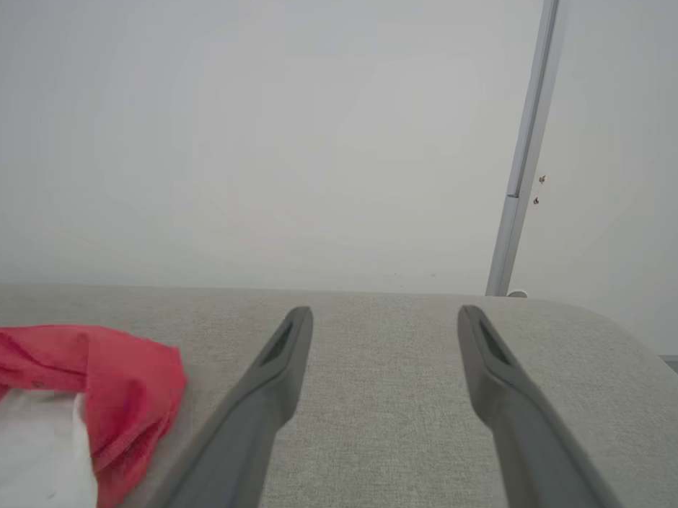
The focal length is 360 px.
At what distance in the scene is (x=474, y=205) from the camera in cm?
57.5

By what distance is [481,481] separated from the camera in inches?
8.71

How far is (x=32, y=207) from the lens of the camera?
585 millimetres

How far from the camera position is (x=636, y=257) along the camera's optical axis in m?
0.634

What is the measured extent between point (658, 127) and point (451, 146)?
0.366m

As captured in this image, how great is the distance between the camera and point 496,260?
62.9 cm

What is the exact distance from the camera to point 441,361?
32.8 centimetres

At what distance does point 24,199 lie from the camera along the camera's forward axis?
58.0cm

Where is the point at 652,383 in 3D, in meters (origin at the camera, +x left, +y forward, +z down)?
(-0.311, 0.317, 0.130)

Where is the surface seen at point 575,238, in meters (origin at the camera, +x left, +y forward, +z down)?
(-0.441, 0.622, -0.028)

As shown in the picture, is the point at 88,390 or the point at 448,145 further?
the point at 448,145

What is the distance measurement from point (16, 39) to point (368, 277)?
59.7 cm

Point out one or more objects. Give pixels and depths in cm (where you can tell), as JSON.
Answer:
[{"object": "garment", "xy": [60, 370]}, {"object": "metal strip", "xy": [526, 148], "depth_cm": 54.6}, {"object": "pale wall", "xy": [204, 140], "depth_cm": 54.0}]

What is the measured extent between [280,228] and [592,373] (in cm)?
46.6

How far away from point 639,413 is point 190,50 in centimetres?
65.3

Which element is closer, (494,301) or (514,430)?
(514,430)

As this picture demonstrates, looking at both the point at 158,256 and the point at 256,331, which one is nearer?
the point at 256,331

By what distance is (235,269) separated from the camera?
0.626 metres
